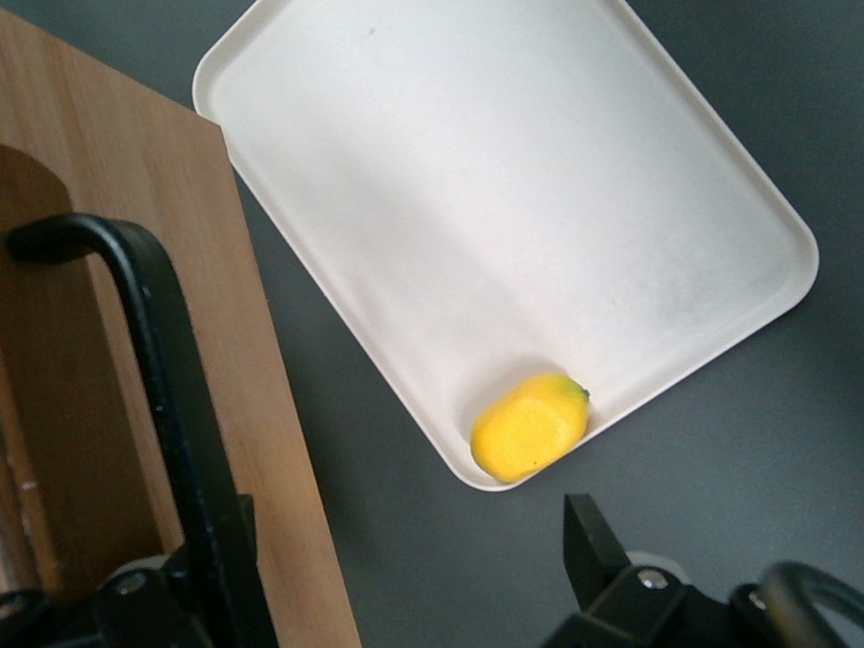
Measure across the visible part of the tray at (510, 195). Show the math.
Physical span ≈ 26.8 cm
Opposite edges: (327, 295), (664, 54)
Span in pixels = √((664 − 327)² + (295 − 54)²) = 414 px
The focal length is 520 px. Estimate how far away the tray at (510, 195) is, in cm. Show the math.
Depth = focal length × physical span / span in pixels = 520 × 26.8 / 414 = 33.7 cm
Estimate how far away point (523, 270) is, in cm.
34.7
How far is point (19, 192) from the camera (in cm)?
12.4
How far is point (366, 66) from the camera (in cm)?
35.9
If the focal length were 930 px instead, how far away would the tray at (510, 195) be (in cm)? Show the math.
Depth = focal length × physical span / span in pixels = 930 × 26.8 / 414 = 60.2 cm
